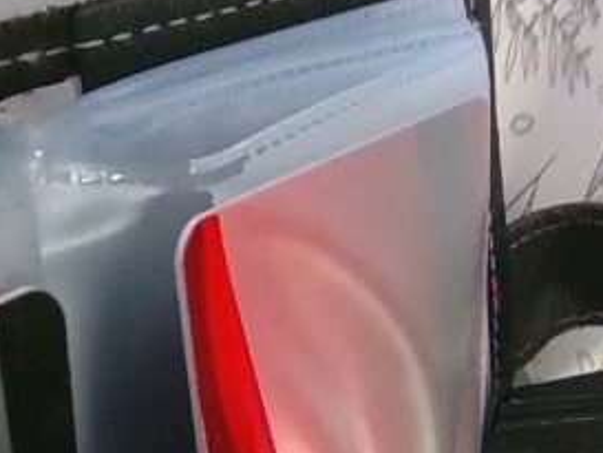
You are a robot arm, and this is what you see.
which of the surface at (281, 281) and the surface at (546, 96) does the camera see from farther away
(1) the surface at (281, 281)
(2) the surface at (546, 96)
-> 2
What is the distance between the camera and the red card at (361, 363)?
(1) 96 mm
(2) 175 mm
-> 1
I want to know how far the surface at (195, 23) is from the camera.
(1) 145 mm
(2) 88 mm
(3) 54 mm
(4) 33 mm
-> 2
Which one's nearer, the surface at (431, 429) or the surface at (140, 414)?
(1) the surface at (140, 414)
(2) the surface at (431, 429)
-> 1
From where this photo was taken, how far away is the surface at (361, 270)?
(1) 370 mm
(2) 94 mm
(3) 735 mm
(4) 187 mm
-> 2
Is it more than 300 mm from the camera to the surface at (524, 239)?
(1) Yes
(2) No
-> 2
